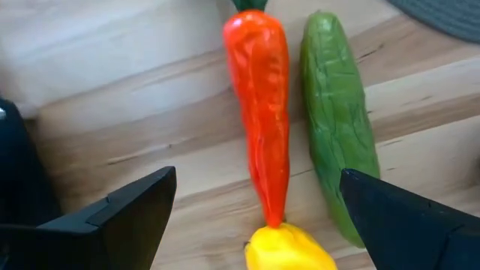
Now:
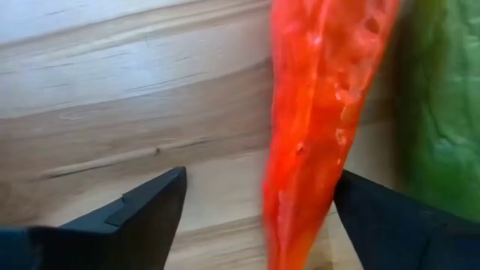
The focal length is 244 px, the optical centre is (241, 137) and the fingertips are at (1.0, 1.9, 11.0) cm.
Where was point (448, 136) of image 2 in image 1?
[319, 126]
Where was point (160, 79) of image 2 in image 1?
[169, 103]
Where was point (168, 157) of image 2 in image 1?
[177, 148]
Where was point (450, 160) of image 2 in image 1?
[322, 139]
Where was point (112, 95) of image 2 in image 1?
[143, 115]
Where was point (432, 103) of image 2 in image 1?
[311, 108]
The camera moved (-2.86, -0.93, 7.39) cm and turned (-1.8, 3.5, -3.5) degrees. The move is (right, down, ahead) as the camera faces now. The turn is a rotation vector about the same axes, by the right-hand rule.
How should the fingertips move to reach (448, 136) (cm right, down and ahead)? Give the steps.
In image 1: (319, 126)
Lens distortion: small
Without the rotation = (319, 126) rotated by (1.8, -3.5, 3.5) degrees = (304, 123)
Parallax in x = 304 - 448 = -144 px
Pixels from centre = 304 - 241 = 63 px
Depth = (focal length * move right - pixels from centre * move ahead) / parallax = (244 * (-2.86) - 63 * 7.39) / (-144) = (-697.84 - 465.57) / (-144) = -1163.41 / (-144) = 8.1 cm
Right of the camera ≈ 7.0 cm
Down from the camera ≈ 0.0 cm
From the fingertips = (right, down, depth) - fingertips = (7.0, 0.0, 8.1) - (1.0, 1.9, 11.0) = (6.0, -1.9, -2.9) cm
If I closed now, would that point be between the fingertips? no
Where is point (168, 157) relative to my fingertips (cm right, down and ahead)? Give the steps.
In image 1: (177, 148)
Lens distortion: small
Without the rotation = (177, 148) rotated by (1.8, -3.5, 3.5) degrees = (161, 136)
Parallax in y = 136 - 157 = -21 px
Pixels from centre = 136 - 137 = -1 px
Depth = (focal length * move down - pixels from centre * move ahead) / parallax = (244 * (-0.93) - (-1) * 7.39) / (-21) = (-226.92 - (-7.39)) / (-21) = -219.53 / (-21) = 10.5 cm
Right of the camera = (x - centre x) * depth / focal length = (168 - 241) * 10.5 / 244 = -3.1 cm
Down from the camera = (y - centre y) * depth / focal length = (157 - 137) * 10.5 / 244 = 0.9 cm
From the fingertips = (right, down, depth) - fingertips = (-3.1, 0.9, 10.5) - (1.0, 1.9, 11.0) = (-4.1, -1.0, -0.5) cm
If I closed now, would that point be between the fingertips? maybe
